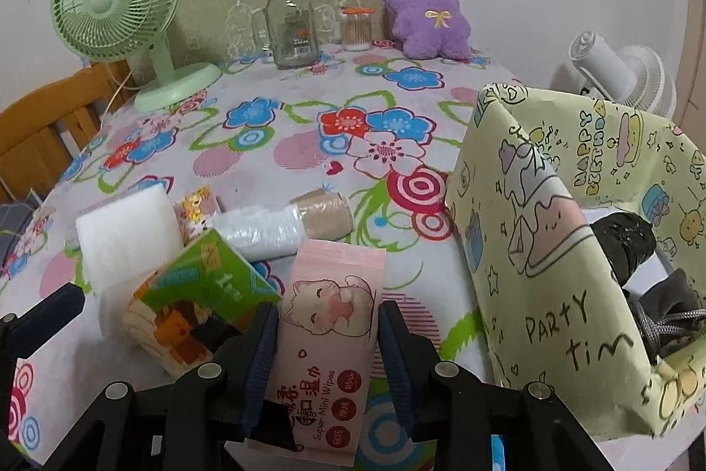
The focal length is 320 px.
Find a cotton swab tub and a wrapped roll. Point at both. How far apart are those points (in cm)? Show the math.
Cotton swab tub: at (358, 28), depth ≈ 46.1 cm
Wrapped roll: at (289, 223), depth ≈ 19.3 cm
Offset across the image ≈ 35.1 cm
Depth offset = 46.1 - 19.3 = 26.8 cm
Total distance = √(offset across the image² + depth offset²) = √(35.1² + 26.8²) = 44.2 cm
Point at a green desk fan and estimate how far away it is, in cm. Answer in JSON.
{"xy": [117, 8], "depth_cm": 27.0}
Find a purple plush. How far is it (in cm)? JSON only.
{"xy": [424, 16], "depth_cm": 39.8}
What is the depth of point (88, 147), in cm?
39.6
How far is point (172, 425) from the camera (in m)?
0.055
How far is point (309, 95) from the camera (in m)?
0.370
